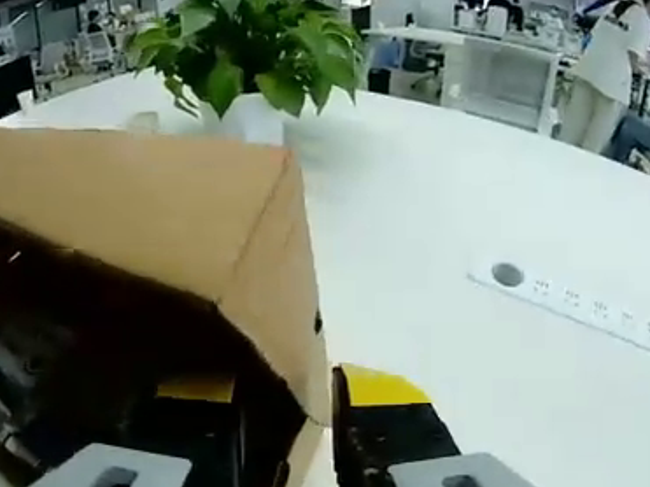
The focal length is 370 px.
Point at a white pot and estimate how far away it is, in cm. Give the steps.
Position in the image: (256, 121)
Opposite edges: (202, 119), (282, 119)
Apparent size = 282 − 202 = 80 px
Physical size ≈ 13.6 cm
Distance = focal length × physical size / apparent size = 370 × 13.6 / 80 = 62.9 cm
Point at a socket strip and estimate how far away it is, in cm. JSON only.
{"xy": [577, 296], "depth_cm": 31.7}
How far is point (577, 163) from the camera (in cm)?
62.2
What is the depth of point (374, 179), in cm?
56.8
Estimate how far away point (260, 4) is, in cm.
48.7
